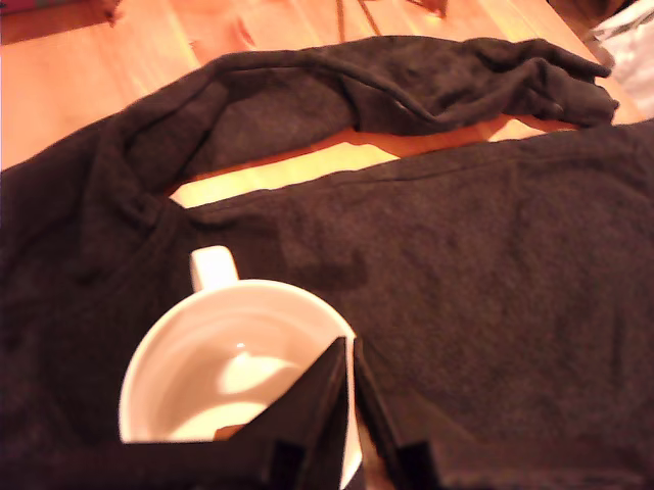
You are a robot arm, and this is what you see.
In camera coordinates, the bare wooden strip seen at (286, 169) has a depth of 295mm.
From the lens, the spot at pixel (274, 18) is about 355mm away.
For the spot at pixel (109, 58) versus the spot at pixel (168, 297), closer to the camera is the spot at pixel (168, 297).
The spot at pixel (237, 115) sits 289mm from the camera.
